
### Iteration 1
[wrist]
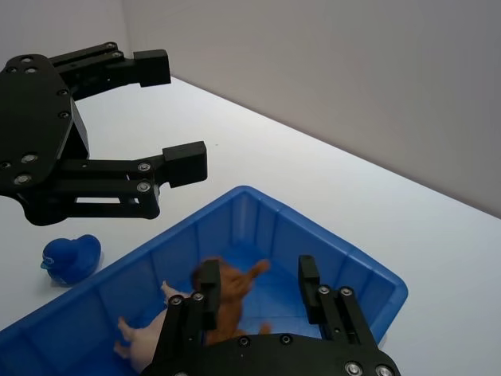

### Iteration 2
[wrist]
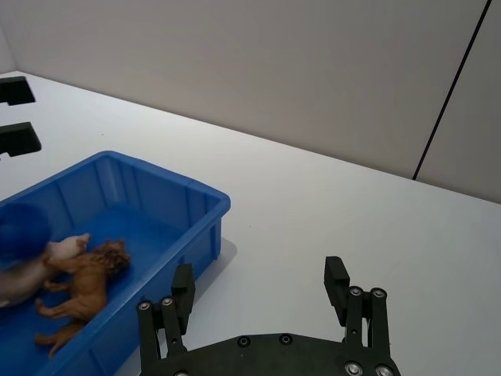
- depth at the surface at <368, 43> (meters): 0.42
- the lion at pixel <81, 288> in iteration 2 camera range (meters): 0.27
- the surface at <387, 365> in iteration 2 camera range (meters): 0.10
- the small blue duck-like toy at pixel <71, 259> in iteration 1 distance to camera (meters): 0.29
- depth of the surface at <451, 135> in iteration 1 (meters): 0.42
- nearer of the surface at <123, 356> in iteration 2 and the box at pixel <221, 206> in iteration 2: surface at <123, 356> in iteration 2
